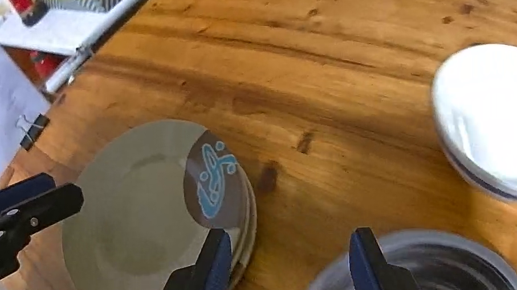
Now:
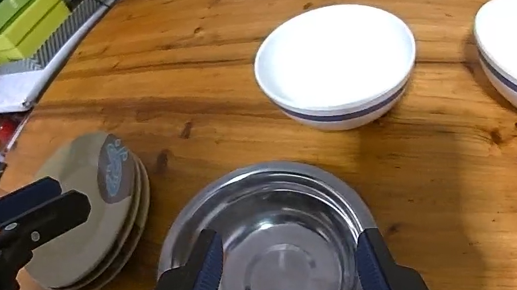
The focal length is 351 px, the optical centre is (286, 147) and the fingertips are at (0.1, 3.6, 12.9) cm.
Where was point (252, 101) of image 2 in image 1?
[388, 126]
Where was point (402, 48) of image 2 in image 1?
out of view
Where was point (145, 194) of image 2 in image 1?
[253, 223]
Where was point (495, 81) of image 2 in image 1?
out of view
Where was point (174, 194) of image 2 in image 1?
[285, 226]
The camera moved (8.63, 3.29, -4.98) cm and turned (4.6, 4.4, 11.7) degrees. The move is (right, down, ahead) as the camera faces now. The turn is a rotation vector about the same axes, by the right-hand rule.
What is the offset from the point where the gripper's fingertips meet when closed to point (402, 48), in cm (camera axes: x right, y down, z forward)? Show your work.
Match in image 1: out of view, so can't triangulate
Depth by eye ≈ 22.8 cm
Right of the camera ≈ 8.0 cm
Down from the camera ≈ -6.9 cm
Offset = (right, down, depth) - fingertips = (8.0, -6.9, 22.8) - (0.1, 3.6, 12.9) = (7.9, -10.5, 9.9) cm
Would closing now pinch that exact spot? no
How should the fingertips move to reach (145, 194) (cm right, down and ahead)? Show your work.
Match in image 1: (253, 223)
Lens distortion: too large to triangulate
Depth by eye ≈ 26.3 cm
Right of the camera ≈ -11.3 cm
Down from the camera ≈ 3.8 cm
Offset = (right, down, depth) - fingertips = (-11.3, 3.8, 26.3) - (0.1, 3.6, 12.9) = (-11.4, 0.2, 13.4) cm
Would closing now pinch that exact spot? no
